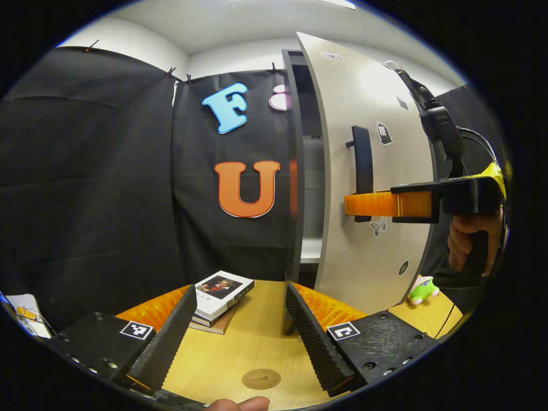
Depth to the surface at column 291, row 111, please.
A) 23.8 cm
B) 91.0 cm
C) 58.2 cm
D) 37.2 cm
D) 37.2 cm
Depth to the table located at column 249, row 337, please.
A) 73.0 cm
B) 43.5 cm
B) 43.5 cm
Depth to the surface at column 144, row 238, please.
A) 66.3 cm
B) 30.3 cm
A) 66.3 cm
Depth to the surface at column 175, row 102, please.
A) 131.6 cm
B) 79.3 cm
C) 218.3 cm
B) 79.3 cm
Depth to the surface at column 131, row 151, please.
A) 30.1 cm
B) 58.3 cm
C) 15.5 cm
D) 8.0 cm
B) 58.3 cm
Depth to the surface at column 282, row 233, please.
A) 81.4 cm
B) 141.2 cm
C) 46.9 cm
A) 81.4 cm
